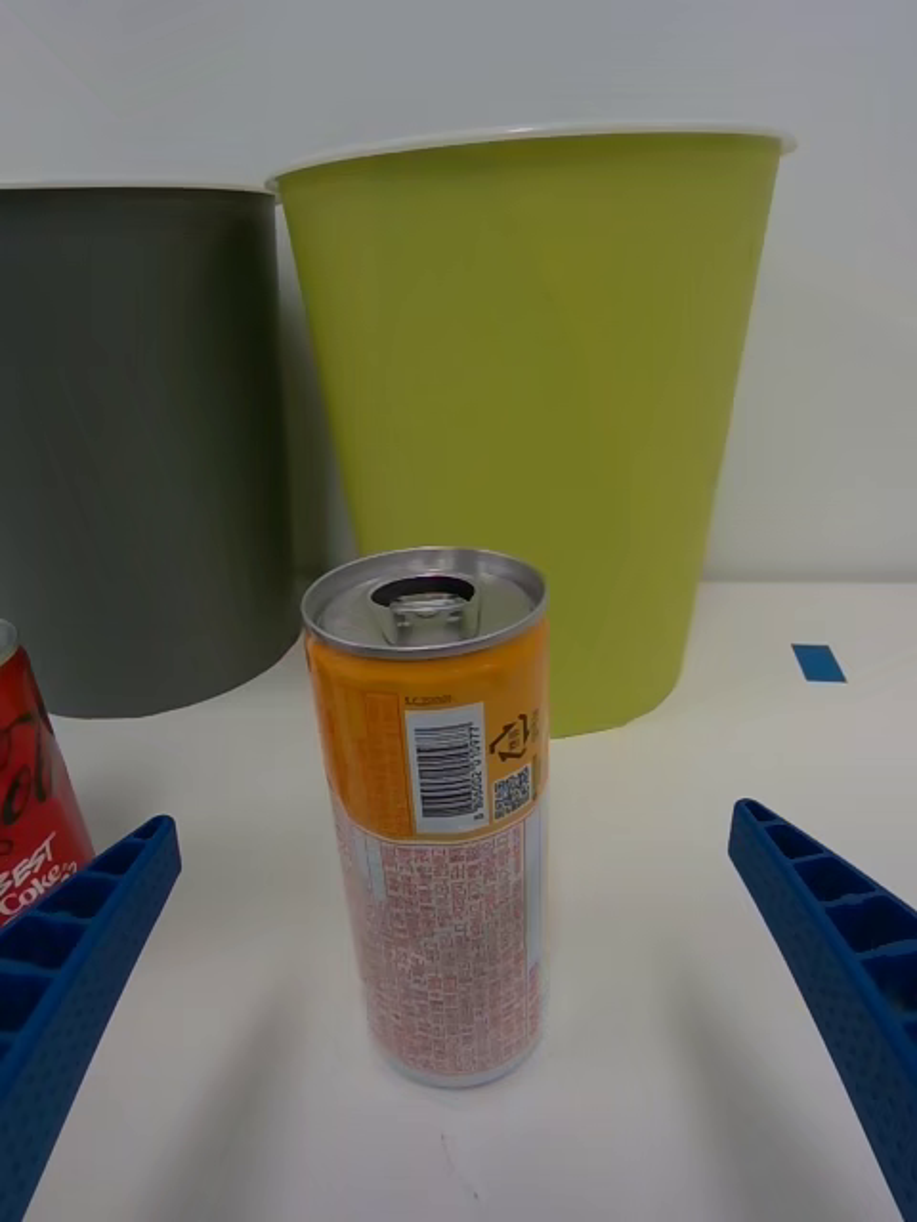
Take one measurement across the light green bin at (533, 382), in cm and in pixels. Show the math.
Actual span ≈ 22.8 cm
Edge pixels: (527, 137), (583, 732)
Apparent span = √((583 − 527)² + (732 − 137)²) = 598 px
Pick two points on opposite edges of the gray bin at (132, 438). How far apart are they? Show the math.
Actual span ≈ 23.0 cm
Edge pixels: (149, 188), (149, 715)
Apparent span = 715 − 188 = 527 px
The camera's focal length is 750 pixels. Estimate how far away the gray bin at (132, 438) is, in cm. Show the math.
Depth = focal length × actual span ÷ apparent span = 750 × 23.0 ÷ 527 = 32.7 cm
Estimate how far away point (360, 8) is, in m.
0.370
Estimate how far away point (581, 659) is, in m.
0.316
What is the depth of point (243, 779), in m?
0.319
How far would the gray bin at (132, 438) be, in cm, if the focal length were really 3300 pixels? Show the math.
Depth = focal length × actual span ÷ apparent span = 3300 × 23.0 ÷ 527 = 144.0 cm
